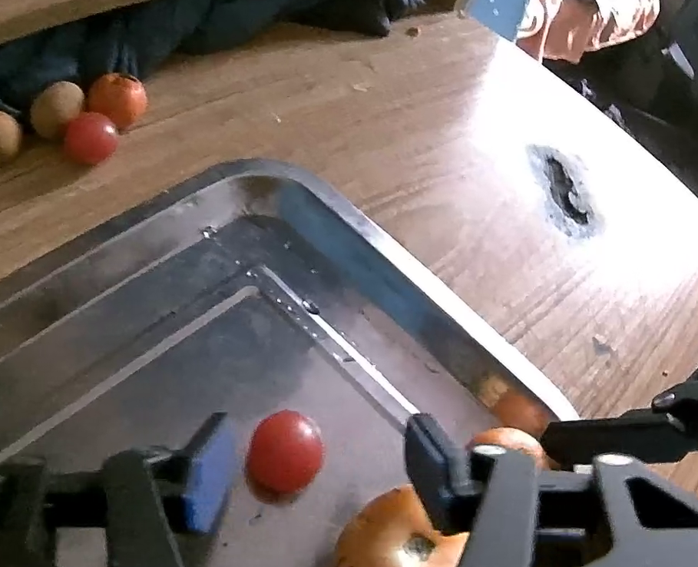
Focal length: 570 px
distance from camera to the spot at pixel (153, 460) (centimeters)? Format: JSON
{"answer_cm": 9.6}

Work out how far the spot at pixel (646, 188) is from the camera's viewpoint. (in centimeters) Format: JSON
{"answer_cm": 33.7}

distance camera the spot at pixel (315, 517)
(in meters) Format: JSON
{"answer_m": 0.178}

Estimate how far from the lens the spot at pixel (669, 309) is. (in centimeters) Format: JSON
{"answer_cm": 27.6}

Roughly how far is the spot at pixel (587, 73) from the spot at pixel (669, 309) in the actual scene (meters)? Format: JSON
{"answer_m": 1.712}

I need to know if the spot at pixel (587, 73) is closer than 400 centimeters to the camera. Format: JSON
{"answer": true}

